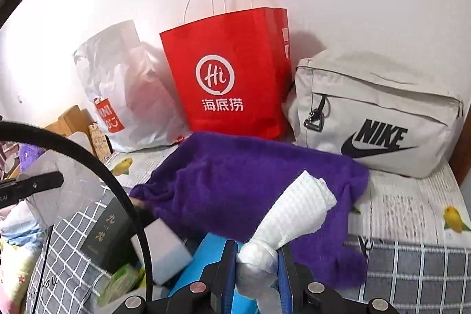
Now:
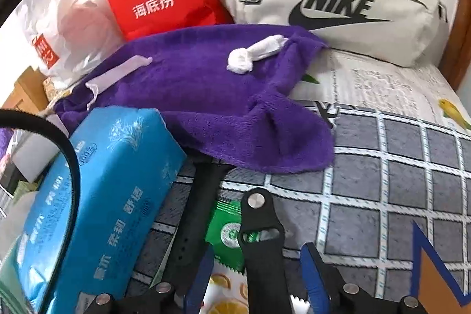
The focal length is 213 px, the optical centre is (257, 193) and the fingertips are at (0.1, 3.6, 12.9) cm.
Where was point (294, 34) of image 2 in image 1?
[347, 173]
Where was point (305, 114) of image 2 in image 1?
[355, 256]
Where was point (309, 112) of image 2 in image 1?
[356, 252]
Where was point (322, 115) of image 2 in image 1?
[362, 249]
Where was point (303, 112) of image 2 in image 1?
[354, 255]
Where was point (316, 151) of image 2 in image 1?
[357, 275]
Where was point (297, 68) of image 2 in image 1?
[348, 206]
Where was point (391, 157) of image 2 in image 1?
[398, 276]
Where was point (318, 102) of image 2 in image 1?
[360, 236]
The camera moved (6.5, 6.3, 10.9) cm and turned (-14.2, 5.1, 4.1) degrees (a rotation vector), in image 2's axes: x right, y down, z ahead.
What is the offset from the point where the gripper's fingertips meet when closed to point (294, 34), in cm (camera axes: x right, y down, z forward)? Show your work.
Same point in image 1: (347, 173)
Lens distortion: too large to triangulate
Estimated depth ≈ 20.6 cm
Right of the camera ≈ 4.6 cm
Down from the camera ≈ -19.5 cm
From the fingertips = (right, down, depth) - fingertips = (4.6, -19.5, 20.6) - (0.1, 3.6, 12.9) = (4.5, -23.1, 7.7) cm
Between the fingers? no
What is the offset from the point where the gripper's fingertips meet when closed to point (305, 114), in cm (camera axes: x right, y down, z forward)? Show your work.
Same point in image 1: (355, 256)
Lens distortion: too large to triangulate
Estimated depth ≈ 13.6 cm
Right of the camera ≈ 3.3 cm
Down from the camera ≈ -5.4 cm
From the fingertips = (right, down, depth) - fingertips = (3.3, -5.4, 13.6) - (0.1, 3.6, 12.9) = (3.2, -9.0, 0.7) cm
Between the fingers? no
